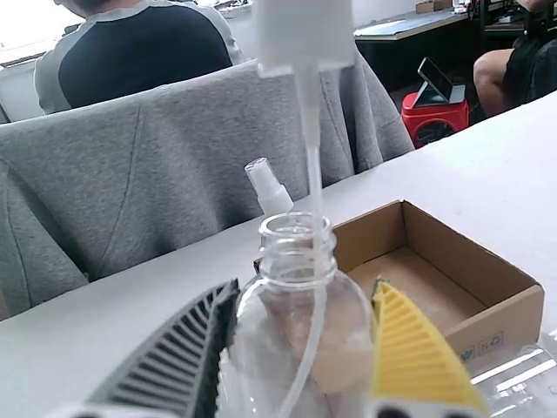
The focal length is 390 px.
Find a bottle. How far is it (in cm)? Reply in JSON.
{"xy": [277, 311], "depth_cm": 13.1}
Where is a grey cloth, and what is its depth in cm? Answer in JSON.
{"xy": [113, 185], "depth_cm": 43.9}
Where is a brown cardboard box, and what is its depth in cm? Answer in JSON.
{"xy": [480, 300], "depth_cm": 30.3}
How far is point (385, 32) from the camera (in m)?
1.754
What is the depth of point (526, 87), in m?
1.400
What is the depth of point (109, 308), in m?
0.417
